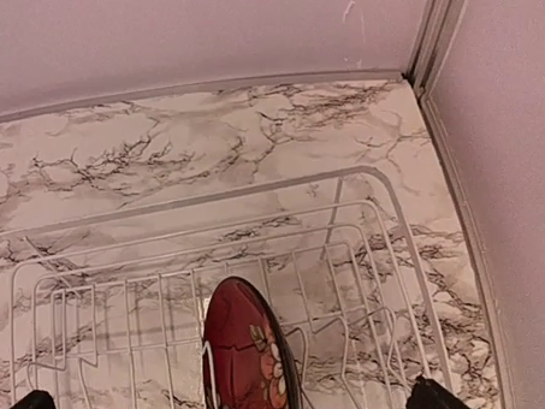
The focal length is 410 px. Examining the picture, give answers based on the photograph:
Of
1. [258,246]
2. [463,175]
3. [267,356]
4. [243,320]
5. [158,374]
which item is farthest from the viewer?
[463,175]

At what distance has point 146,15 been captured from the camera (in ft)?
1.315

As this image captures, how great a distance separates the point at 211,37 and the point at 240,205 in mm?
198

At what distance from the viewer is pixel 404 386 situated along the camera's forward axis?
32.1 centimetres

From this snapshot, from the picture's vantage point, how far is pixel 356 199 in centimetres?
41.2

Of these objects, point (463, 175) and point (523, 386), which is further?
point (463, 175)

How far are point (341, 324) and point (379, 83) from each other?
0.975 feet

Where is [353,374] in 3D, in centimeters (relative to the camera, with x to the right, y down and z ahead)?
(7.1, 14.4, 33.0)

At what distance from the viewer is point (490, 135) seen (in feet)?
1.310

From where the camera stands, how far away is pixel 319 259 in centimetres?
38.1

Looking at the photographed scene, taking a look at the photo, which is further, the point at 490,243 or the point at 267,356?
the point at 490,243

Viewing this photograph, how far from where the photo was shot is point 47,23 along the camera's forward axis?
1.251 ft

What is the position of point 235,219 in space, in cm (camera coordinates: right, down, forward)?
(-3.6, 1.4, 39.9)

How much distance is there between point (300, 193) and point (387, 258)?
10.8cm

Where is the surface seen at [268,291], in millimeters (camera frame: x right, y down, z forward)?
(-3, 77, 361)

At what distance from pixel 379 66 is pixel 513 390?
16.00 inches

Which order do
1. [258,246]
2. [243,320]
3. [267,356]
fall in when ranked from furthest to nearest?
1. [258,246]
2. [243,320]
3. [267,356]

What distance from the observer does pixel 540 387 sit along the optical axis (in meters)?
0.312

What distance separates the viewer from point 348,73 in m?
0.498

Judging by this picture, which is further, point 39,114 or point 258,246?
point 39,114

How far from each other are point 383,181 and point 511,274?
0.554 feet

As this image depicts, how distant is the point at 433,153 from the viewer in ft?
1.448

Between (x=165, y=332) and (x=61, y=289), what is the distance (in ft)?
0.375
